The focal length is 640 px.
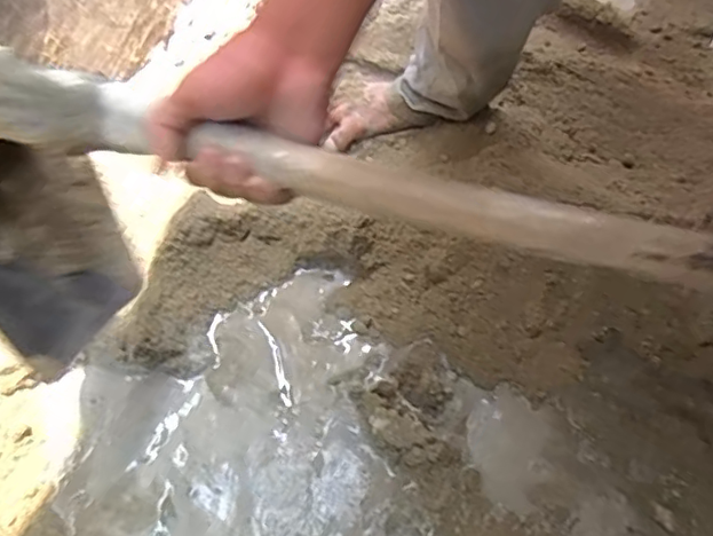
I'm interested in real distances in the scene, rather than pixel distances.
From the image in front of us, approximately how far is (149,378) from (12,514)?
7.30 inches

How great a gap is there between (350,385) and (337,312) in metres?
0.09

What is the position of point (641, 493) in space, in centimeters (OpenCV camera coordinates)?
(29.8, 23.4, 66.4)

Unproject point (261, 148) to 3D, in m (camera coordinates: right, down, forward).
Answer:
(-0.059, -0.076, 0.407)

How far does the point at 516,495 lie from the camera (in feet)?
2.22

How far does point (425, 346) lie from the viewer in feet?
2.45

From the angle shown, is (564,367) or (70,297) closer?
(70,297)

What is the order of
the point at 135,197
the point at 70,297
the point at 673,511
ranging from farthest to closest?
the point at 135,197, the point at 673,511, the point at 70,297

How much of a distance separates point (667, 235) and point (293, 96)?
23.4 cm

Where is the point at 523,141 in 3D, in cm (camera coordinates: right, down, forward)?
(23.0, -17.4, 86.4)

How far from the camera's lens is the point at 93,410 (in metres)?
0.76

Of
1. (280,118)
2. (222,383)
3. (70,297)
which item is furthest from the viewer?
(222,383)

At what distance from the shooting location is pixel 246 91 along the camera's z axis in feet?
1.31

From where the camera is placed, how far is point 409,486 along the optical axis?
0.69 metres

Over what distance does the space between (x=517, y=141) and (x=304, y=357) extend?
40.7cm

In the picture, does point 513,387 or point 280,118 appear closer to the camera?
point 280,118

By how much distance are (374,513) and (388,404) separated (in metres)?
0.11

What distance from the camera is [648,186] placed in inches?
34.21

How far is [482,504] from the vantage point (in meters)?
0.68

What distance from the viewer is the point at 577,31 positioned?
1.05 m

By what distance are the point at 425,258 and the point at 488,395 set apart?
174 millimetres

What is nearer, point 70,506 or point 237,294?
point 70,506

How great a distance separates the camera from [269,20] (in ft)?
1.29
